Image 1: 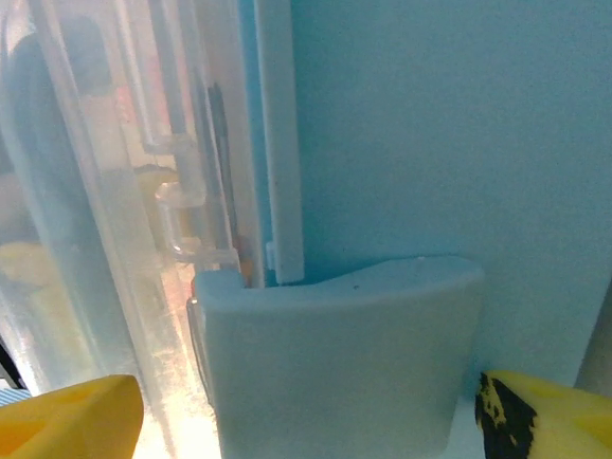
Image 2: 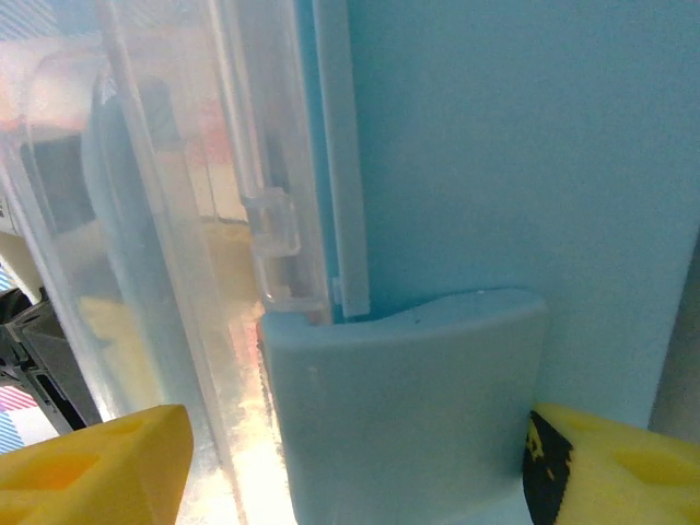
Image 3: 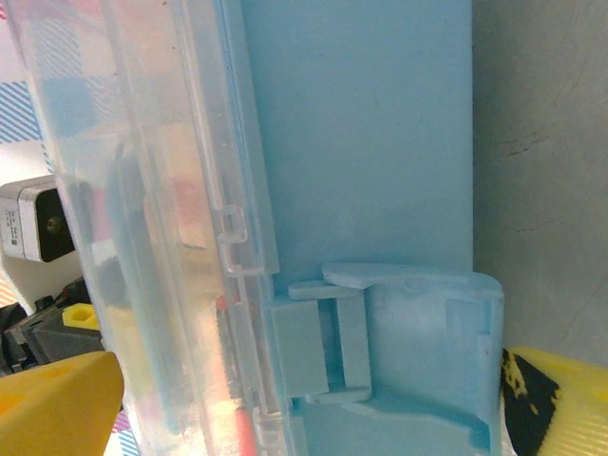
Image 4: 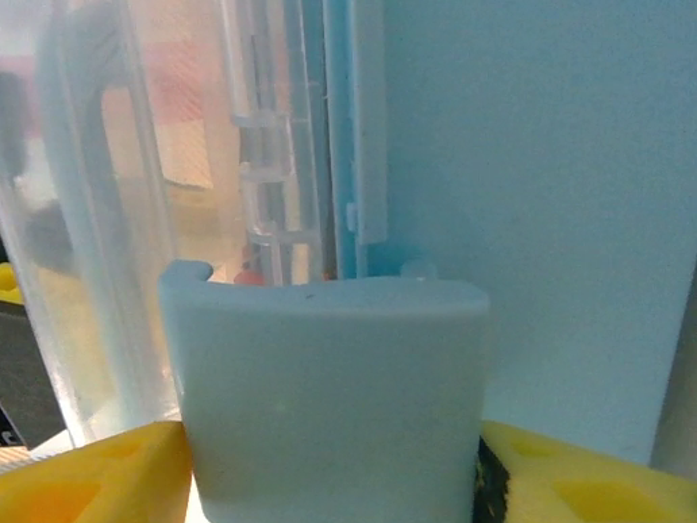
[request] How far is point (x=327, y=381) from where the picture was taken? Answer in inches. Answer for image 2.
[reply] About 2.9 inches.
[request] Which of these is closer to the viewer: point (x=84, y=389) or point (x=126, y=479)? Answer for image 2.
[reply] Point (x=126, y=479) is closer to the camera.
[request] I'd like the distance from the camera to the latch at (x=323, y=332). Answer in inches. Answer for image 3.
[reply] It's about 3.6 inches away.
